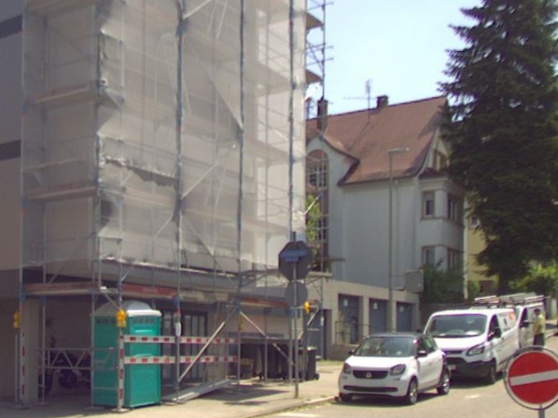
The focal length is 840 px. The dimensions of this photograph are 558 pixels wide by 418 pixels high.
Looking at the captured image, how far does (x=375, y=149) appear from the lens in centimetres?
5249

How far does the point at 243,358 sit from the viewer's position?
2488 centimetres

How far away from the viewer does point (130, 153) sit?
690 inches

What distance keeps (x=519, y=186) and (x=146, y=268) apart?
32.5 m

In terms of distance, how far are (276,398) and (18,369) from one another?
6156 mm

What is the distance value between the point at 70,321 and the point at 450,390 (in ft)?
31.4

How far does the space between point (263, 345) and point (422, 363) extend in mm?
5655

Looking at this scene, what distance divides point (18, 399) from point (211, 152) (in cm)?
782

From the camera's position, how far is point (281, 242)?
22.9m

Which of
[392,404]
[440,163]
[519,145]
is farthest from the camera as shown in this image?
[440,163]

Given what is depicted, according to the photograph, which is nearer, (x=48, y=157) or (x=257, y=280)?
(x=48, y=157)

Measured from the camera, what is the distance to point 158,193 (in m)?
18.3

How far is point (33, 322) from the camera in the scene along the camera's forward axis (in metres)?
18.0

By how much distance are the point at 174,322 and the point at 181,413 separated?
5921 mm

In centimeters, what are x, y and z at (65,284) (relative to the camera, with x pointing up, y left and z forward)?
(-162, 483, 1866)

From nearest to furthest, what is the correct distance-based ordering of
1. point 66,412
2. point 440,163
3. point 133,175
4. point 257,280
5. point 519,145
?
point 66,412, point 133,175, point 257,280, point 519,145, point 440,163

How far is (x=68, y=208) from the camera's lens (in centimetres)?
1785

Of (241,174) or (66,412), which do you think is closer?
(66,412)

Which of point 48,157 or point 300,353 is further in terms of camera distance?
point 300,353

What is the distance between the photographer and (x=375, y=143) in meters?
53.0

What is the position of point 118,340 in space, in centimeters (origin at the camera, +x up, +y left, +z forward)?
(-250, 312, 1623)

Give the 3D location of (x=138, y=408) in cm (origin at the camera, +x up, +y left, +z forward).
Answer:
(-408, 292, 1730)

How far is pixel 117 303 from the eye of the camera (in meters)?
17.6
